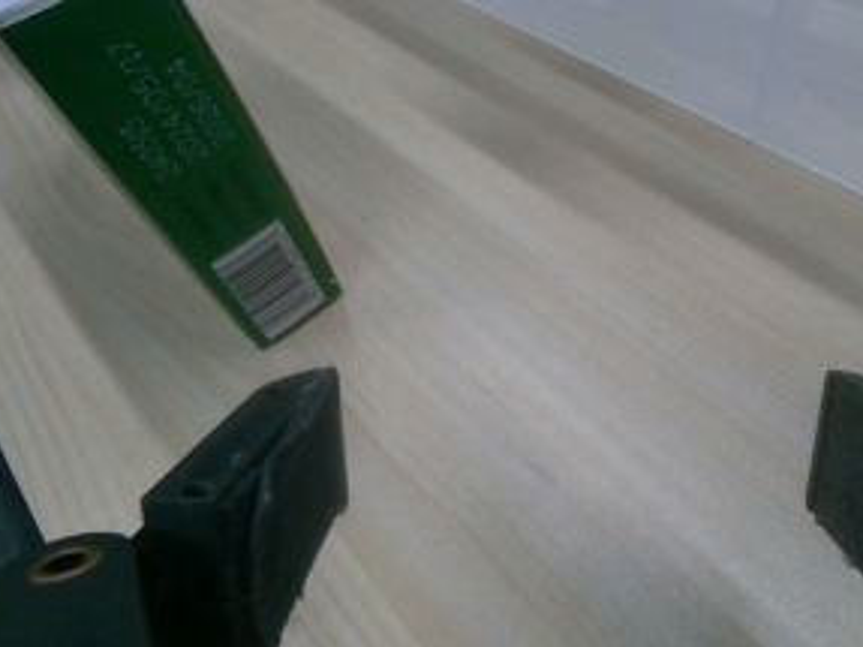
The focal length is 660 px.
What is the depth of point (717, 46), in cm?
23.3
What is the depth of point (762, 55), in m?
0.227
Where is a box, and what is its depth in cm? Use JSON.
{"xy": [115, 55], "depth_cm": 11.0}
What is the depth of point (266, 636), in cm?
7.0
